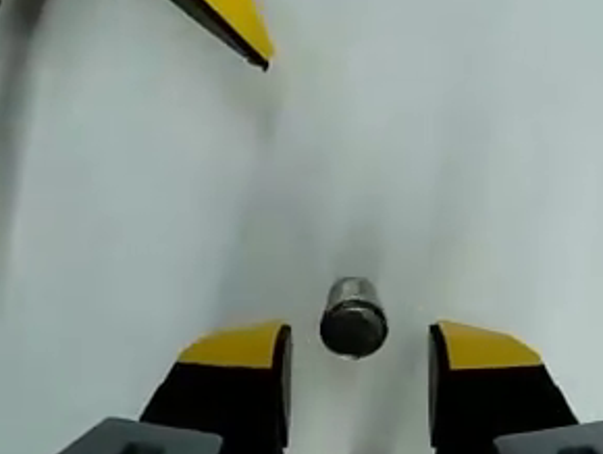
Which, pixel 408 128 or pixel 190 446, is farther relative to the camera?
pixel 408 128

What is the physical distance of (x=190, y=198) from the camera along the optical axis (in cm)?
15.8

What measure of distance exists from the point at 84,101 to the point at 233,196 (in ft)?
0.258

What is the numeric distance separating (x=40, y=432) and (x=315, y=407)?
0.129m

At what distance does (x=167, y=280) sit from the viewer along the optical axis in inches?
6.20

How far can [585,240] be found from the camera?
143mm

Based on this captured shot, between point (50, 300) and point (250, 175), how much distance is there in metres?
0.102

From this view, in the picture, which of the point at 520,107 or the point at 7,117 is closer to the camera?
the point at 520,107

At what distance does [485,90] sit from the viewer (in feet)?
0.487

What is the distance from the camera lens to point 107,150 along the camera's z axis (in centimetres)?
16.2

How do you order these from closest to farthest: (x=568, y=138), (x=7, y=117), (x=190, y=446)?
(x=190, y=446), (x=568, y=138), (x=7, y=117)

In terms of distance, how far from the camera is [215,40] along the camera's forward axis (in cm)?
15.9

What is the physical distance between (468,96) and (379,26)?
4.4cm

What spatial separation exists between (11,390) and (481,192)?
22.1cm

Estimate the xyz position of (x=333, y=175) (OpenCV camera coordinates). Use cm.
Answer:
(1.1, -1.8, 15.3)

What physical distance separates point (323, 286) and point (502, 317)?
0.215ft

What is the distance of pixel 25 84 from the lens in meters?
0.168

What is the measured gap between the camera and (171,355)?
157mm

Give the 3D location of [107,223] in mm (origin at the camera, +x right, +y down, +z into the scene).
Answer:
(-76, 2, 161)

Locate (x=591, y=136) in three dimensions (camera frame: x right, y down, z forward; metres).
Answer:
(0.114, -0.031, 0.144)

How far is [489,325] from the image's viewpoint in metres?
0.146

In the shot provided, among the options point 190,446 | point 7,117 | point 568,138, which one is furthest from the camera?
point 7,117
